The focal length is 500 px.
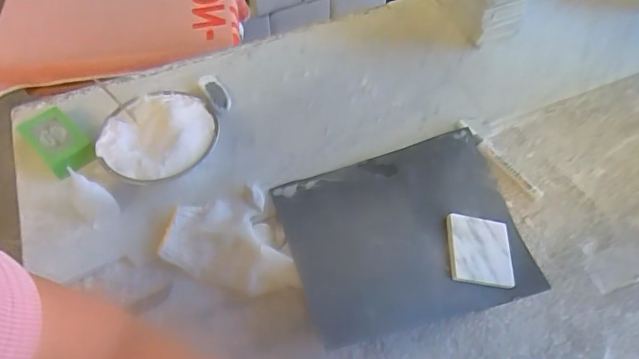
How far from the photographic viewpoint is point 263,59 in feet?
2.51

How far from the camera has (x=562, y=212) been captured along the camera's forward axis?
0.62m

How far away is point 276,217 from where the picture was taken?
627mm

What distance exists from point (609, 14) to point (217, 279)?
735 mm

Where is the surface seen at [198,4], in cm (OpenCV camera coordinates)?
(-27.0, -39.0, 111.6)

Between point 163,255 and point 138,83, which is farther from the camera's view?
point 138,83

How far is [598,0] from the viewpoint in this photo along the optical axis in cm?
81.2

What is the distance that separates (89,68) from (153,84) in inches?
12.35

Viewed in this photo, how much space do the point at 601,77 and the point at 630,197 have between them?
0.20m

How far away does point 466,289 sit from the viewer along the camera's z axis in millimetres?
552

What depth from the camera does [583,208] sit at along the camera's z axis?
2.047 ft

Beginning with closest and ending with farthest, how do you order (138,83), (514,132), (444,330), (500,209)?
(444,330) < (500,209) < (514,132) < (138,83)

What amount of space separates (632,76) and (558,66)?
10.4cm

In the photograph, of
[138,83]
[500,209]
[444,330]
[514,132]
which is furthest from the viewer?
[138,83]

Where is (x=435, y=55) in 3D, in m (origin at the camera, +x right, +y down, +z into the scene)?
(0.179, -0.191, 0.773)

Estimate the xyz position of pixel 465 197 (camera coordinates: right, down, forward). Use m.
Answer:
(0.174, 0.021, 0.595)

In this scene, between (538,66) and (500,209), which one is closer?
(500,209)

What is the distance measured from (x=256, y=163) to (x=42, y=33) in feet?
2.27

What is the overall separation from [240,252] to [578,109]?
0.51 m

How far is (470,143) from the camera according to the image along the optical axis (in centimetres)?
65.5

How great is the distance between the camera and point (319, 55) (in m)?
0.77

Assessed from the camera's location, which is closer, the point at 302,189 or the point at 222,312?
the point at 222,312

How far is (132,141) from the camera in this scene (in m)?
0.65
